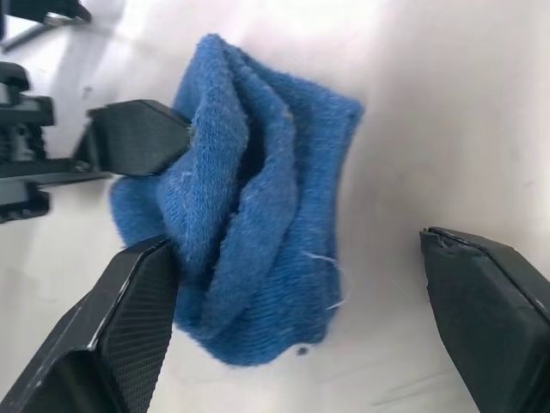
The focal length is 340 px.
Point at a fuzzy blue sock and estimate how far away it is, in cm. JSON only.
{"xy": [245, 204], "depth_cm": 8.8}
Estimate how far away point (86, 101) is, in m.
0.193
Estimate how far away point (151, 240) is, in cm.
8.2
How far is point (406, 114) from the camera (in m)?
0.104
